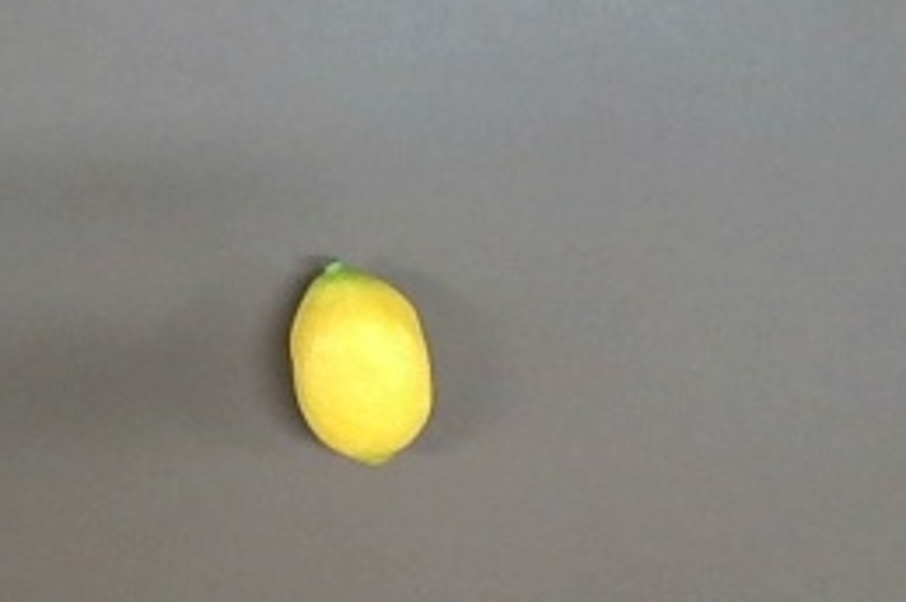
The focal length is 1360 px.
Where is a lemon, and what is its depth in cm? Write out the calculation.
Position in the image: (358, 341)
Edge pixels: (350, 269), (372, 463)
Span in pixels = sqrt((372 - 350)^2 + (463 - 269)^2) = 195 px
Physical span ≈ 8.5 cm
Distance = focal length * physical span / span in pixels = 1360 * 8.5 / 195 = 59.3 cm
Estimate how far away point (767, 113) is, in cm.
62.3
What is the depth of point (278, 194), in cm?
62.3
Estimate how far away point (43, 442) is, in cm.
63.4
